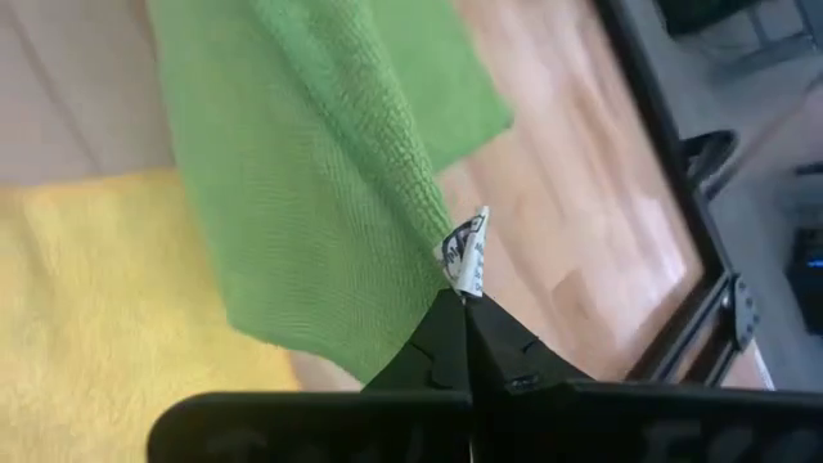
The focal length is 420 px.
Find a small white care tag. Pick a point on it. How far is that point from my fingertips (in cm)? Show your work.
Where the fingertips would meet: at (450, 304), depth ~ 10.9 cm
Small white care tag: at (458, 252), depth ~ 10.8 cm
Ahead = object depth - fingertip depth = 10.8 - 10.9 = -0.1 cm
Right of the fingertips ~ 0.2 cm
Down from the fingertips ~ -1.4 cm
Distance = sqrt(ahead**2 + right**2 + down**2) = sqrt((-0.1)**2 + 0.2**2 + (-1.4)**2) = 1.4 cm
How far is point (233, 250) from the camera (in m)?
0.165
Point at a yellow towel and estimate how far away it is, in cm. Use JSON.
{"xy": [121, 342], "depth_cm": 18.2}
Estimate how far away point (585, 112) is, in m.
0.389
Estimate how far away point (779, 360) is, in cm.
233.8
